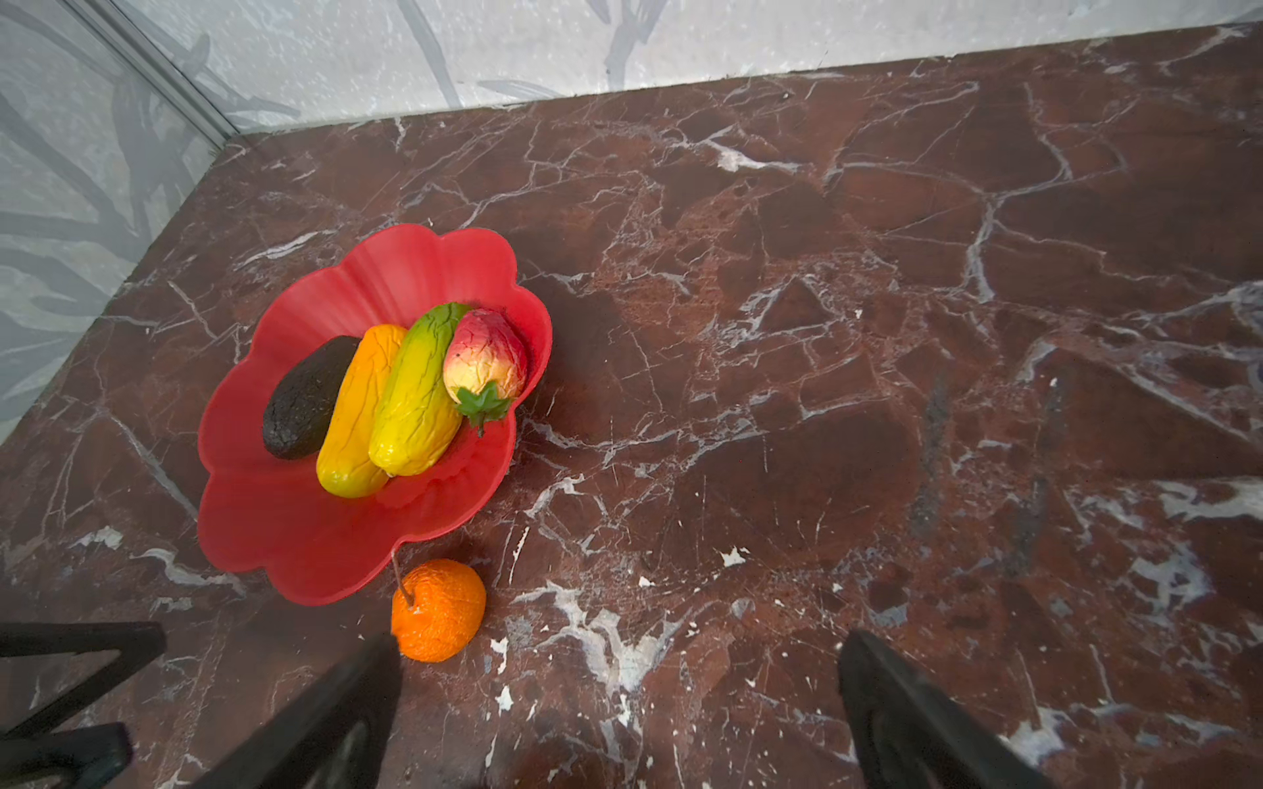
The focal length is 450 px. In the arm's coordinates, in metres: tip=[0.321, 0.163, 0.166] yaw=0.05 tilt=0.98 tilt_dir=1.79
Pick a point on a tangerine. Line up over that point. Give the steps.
Tangerine: pixel (437, 610)
Spot straight below the gripper: (687, 651)
Gap right in the picture ≈ -0.123 m
Gap up in the picture ≈ 0.019 m
Picture right, in the arm's axes = (cos(yaw), sin(yaw)) = (cos(0.05), sin(0.05)) = (0.999, 0.050)
Picture up, in the arm's axes = (-sin(yaw), cos(yaw)) = (-0.050, 0.999)
Move = gap right × picture right + gap up × picture up = -0.123 × (0.999, 0.050) + 0.019 × (-0.050, 0.999) = (-0.124, 0.013) m
Target = tip + move = (0.321, 0.163) + (-0.124, 0.013) = (0.197, 0.176) m
Distance to move = √((-0.124)² + 0.013²) = 0.125 m
Lined up before the move (within 0.02 m)? 0.125 ≥ 0.02, so no
